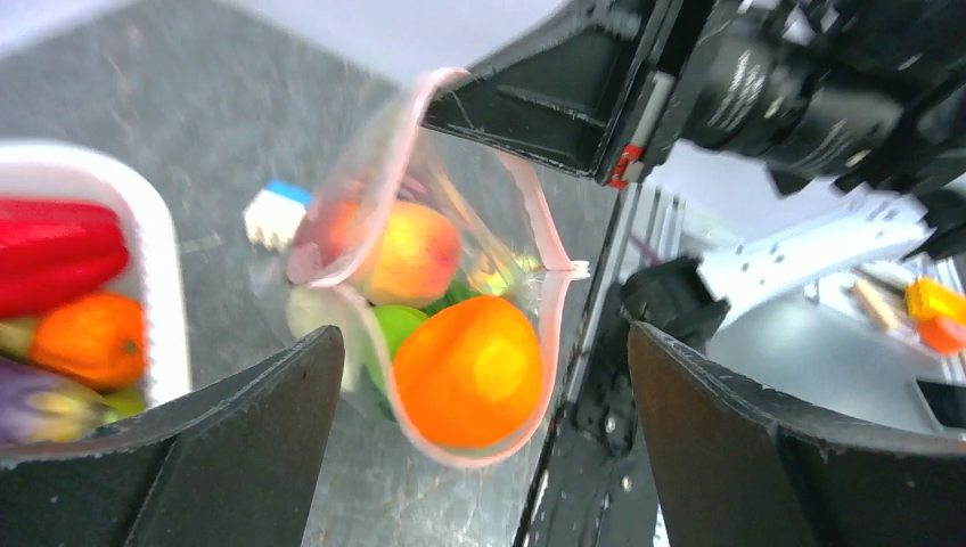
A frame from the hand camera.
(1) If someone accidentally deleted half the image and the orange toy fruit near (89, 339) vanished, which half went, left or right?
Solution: left
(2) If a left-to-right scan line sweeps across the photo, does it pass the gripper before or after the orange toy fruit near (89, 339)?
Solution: after
